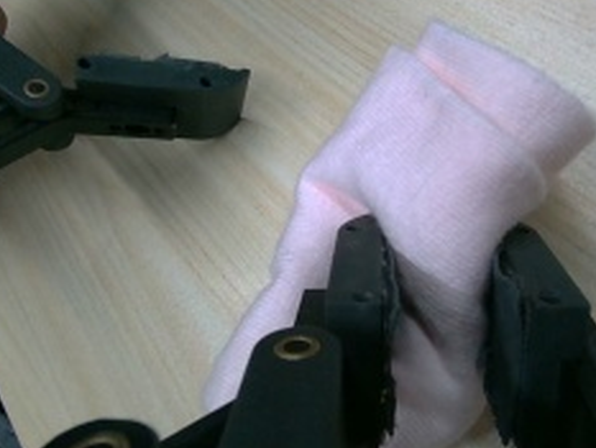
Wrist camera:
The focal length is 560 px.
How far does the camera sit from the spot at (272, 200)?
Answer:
0.149 metres or so.
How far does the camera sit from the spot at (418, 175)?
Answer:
0.084 metres or so.
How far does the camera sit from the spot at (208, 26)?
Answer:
0.182 metres or so.
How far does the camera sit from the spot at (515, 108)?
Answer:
0.078 metres or so.
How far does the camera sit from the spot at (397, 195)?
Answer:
0.086 metres or so.
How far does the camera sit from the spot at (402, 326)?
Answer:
0.089 metres or so.
